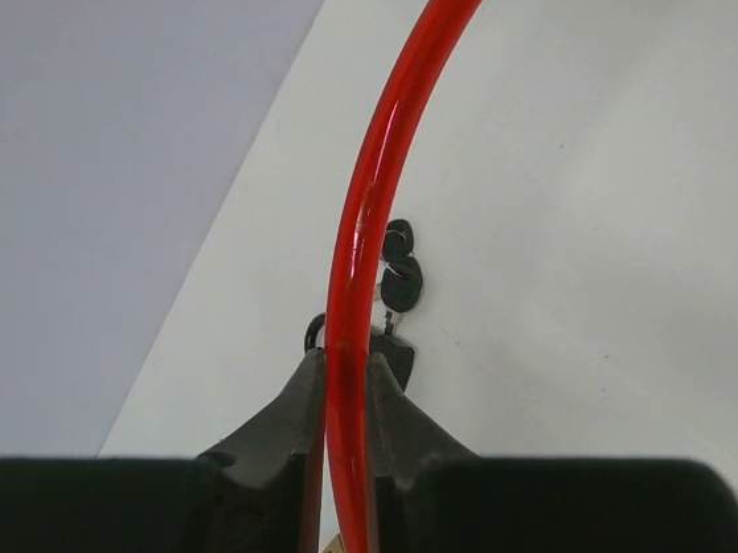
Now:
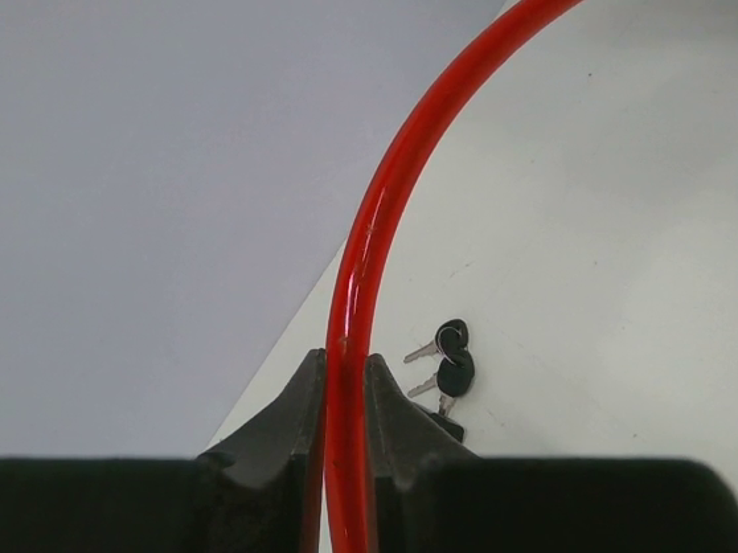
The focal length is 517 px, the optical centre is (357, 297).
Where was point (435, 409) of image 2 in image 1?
[382, 326]
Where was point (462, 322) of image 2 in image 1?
[406, 222]
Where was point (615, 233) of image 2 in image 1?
[586, 106]
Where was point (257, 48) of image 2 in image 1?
out of view
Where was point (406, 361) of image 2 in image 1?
hidden
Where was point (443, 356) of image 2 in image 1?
[386, 265]
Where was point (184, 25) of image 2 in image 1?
out of view
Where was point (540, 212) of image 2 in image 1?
[493, 80]
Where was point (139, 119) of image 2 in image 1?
out of view
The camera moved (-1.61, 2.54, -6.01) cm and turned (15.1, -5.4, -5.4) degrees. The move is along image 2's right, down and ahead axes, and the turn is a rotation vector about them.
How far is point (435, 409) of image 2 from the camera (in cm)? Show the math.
Match in image 1: (382, 326)
Lens distortion: small
With the camera's turn undone = (382, 326) rotated by (-15.1, 5.4, 5.4) degrees = (424, 474)
Parallax in y = 474 - 409 = 65 px
Pixels from centre = 474 - 297 = 177 px
Depth = (focal length · move down - pixels from centre · move ahead) / parallax = (517 · 2.54 - 177 · (-6.01)) / 65 = (1313.18 - (-1063.77)) / 65 = 2376.95 / 65 = 36.6 cm
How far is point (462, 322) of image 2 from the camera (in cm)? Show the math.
Match in image 1: (406, 222)
Lens distortion: small
With the camera's turn undone = (406, 222) rotated by (-15.1, 5.4, 5.4) degrees = (456, 366)
Parallax in y = 366 - 322 = 44 px
Pixels from centre = 366 - 297 = 69 px
Depth = (focal length · move down - pixels from centre · move ahead) / parallax = (517 · 2.54 - 69 · (-6.01)) / 44 = (1313.18 - (-414.69)) / 44 = 1727.87 / 44 = 39.3 cm
